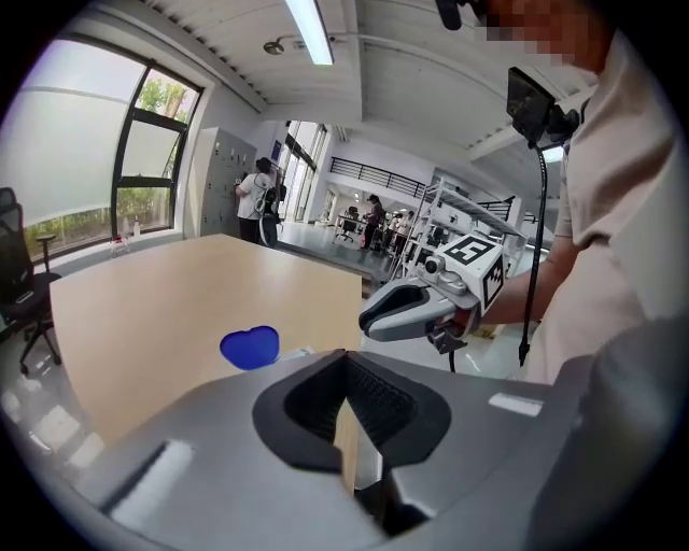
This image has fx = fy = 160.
In the actual world, the spot at (429, 143) is how far from the spot at (251, 345)? 3.44 metres
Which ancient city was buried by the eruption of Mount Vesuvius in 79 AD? Pompeii
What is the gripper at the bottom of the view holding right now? It doesn't appear to be holding anything.
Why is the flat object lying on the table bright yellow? The flat object on the table is actually blue, not yellow.
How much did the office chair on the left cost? I can't tell what the chair cost from a photo.
Need to know if the spot at (415, 344) is further from the camera than the spot at (251, 345). Reply YES or NO. YES
